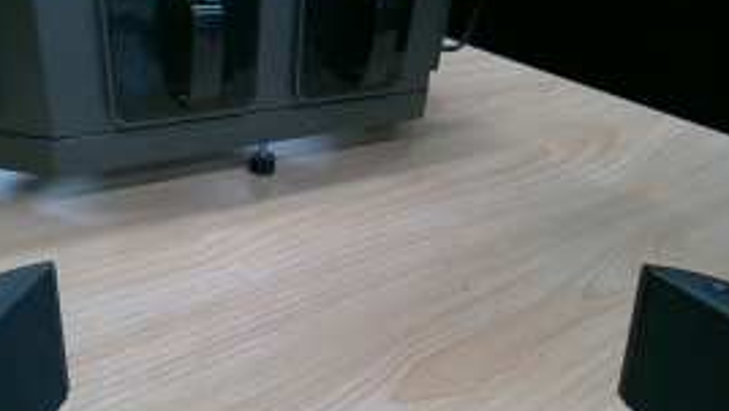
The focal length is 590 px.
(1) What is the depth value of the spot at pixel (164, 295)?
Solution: The spot at pixel (164, 295) sits about 25.6 cm away.
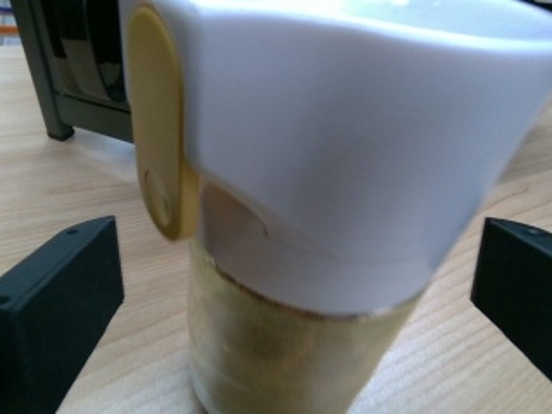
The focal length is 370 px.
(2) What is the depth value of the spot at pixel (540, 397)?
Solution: The spot at pixel (540, 397) sits about 17.0 cm away.
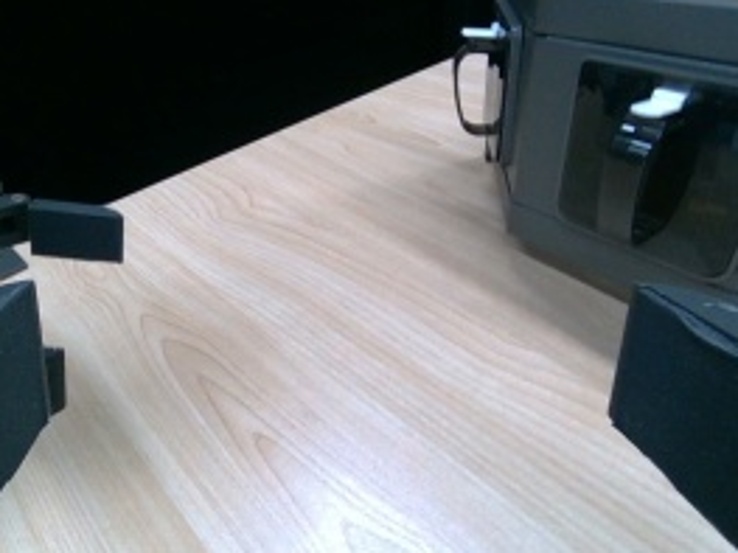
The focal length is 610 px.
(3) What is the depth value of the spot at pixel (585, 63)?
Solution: The spot at pixel (585, 63) sits about 26.7 cm away.
